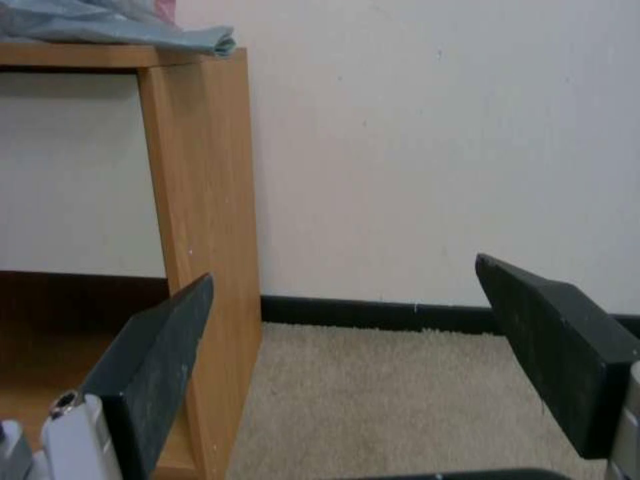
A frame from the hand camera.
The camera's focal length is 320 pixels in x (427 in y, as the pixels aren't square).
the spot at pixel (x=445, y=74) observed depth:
60.0 centimeters.
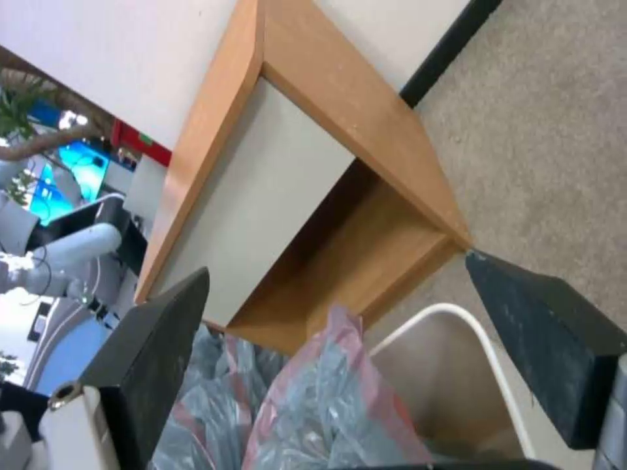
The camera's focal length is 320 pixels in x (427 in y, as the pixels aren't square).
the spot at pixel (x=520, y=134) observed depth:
57.5 centimeters.
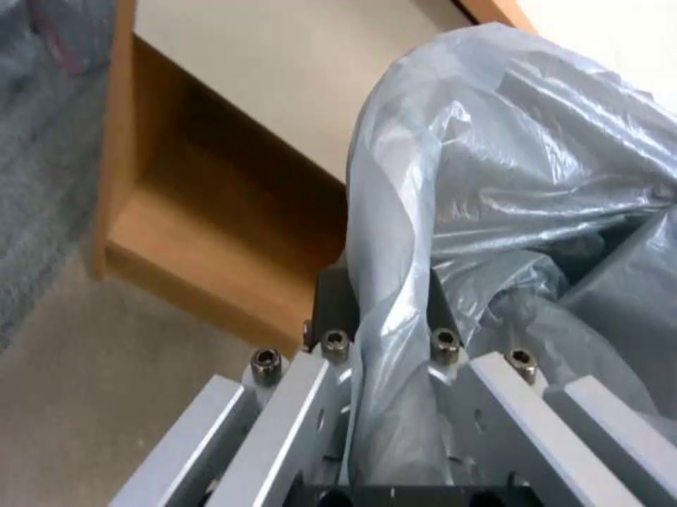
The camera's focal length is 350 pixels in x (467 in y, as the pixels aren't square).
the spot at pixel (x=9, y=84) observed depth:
47.7 centimeters.
